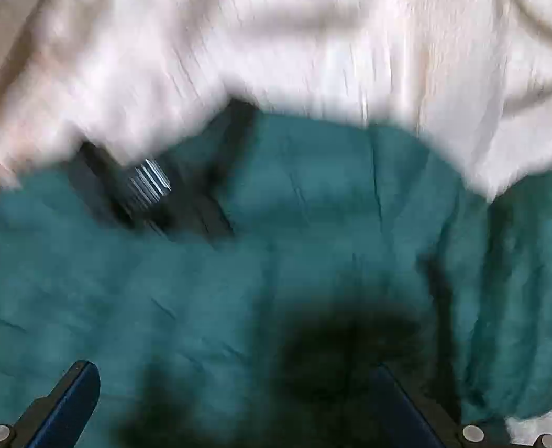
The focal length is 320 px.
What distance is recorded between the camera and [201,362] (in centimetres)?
16.2

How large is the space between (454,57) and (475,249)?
15.2 cm

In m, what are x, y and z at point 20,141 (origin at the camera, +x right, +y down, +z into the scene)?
(-0.227, -0.087, 0.221)

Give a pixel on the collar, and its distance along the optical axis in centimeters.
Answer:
[147, 182], 20.8 centimeters

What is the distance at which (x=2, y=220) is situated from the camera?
0.201 m

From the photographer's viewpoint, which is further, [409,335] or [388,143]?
[388,143]

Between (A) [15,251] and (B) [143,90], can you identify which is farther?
(B) [143,90]

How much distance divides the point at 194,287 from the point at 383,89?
0.212 metres

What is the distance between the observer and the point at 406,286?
0.179 m

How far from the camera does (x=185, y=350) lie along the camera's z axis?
0.542 feet

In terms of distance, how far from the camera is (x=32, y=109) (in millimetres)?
228

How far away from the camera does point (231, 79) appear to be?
253 mm

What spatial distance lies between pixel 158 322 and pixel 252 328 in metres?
0.056

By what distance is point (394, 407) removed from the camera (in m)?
0.086

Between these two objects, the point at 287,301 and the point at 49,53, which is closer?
the point at 287,301

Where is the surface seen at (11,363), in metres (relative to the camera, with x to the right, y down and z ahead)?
(-0.174, 0.088, 0.146)

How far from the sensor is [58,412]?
62 millimetres

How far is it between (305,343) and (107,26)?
0.325 meters
